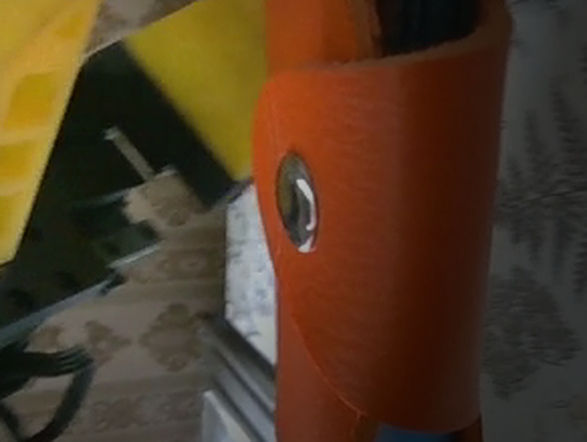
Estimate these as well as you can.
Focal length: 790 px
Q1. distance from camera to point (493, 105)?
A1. 6.7 centimetres

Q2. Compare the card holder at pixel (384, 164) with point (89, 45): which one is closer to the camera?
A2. the card holder at pixel (384, 164)

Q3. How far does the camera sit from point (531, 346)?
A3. 31.2 centimetres

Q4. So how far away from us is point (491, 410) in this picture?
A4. 33.8 centimetres

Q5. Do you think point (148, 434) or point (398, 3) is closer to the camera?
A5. point (398, 3)

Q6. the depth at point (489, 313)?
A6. 33.7 centimetres

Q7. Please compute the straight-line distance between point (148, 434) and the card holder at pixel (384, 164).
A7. 73.1 centimetres

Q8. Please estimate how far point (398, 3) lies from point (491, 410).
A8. 29.6 centimetres

